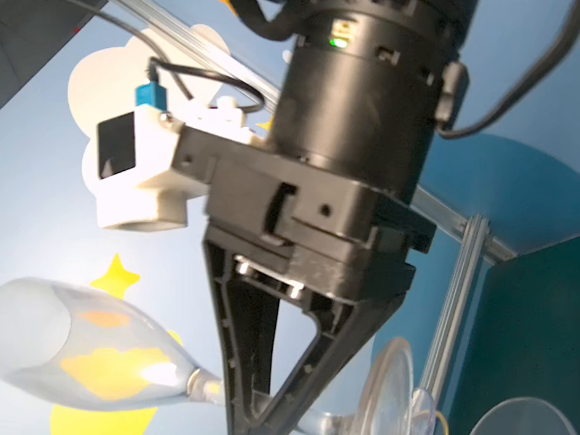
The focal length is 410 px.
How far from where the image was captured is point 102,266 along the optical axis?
2.170 feet

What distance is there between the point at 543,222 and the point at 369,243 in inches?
33.03

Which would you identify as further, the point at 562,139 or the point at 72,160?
the point at 72,160

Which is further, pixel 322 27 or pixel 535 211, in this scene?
pixel 535 211

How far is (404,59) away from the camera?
0.12m

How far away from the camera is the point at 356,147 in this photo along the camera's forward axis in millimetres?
117

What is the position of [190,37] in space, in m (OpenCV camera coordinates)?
(-0.189, -0.318, 0.813)

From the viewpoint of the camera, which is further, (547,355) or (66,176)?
(66,176)

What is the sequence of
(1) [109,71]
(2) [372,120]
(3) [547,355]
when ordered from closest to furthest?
(2) [372,120] < (3) [547,355] < (1) [109,71]

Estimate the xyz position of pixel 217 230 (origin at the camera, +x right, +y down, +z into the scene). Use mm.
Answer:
(-21, 4, 123)

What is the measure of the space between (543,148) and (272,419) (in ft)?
2.28

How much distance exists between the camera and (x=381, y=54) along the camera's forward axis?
0.12 metres

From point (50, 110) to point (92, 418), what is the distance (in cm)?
46.7

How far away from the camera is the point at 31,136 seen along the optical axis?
2.282 ft

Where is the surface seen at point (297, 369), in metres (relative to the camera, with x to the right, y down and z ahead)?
(0.003, 0.046, 0.131)

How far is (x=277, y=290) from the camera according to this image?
12.2cm

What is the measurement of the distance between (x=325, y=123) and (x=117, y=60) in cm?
77.6

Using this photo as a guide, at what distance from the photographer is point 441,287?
0.84 meters

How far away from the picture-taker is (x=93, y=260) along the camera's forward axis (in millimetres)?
660

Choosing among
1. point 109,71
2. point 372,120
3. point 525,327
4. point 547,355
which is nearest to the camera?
point 372,120

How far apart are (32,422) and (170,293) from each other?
240mm

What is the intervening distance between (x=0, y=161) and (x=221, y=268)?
2.275ft

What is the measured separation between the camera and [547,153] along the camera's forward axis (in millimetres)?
671
